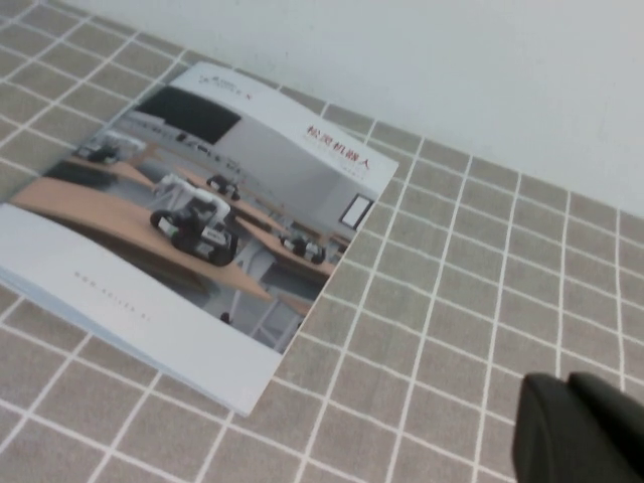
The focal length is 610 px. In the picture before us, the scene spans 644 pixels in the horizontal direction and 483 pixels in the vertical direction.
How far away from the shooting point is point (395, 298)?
0.44 m

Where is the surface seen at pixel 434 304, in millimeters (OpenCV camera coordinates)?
(83, 36, 445)

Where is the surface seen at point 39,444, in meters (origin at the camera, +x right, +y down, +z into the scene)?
(-0.143, 0.096, 0.313)

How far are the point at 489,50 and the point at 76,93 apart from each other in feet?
1.12

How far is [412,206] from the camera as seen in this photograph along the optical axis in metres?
0.51

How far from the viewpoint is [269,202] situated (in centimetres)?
46.6

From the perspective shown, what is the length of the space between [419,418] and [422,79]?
0.31m

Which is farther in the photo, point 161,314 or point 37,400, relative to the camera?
point 161,314

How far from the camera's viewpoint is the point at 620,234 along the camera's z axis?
0.56 m

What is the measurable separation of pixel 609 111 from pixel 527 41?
9.4cm

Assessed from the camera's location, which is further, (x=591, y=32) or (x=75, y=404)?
(x=591, y=32)

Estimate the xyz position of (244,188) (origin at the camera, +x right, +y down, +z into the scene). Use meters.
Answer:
(-0.058, -0.051, 0.467)

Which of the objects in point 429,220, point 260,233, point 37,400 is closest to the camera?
point 37,400

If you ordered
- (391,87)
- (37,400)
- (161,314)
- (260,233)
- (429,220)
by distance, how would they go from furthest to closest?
(391,87) > (429,220) > (260,233) > (161,314) > (37,400)

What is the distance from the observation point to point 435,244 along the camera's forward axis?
489 mm

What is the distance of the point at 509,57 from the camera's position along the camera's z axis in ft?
1.70

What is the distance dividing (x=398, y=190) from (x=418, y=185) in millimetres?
21

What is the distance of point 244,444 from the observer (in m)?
0.34

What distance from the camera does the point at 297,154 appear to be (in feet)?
1.68

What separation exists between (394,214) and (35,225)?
0.27 m

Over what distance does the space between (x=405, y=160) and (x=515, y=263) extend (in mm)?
135

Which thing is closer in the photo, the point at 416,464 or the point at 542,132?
the point at 416,464

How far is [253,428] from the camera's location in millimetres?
347
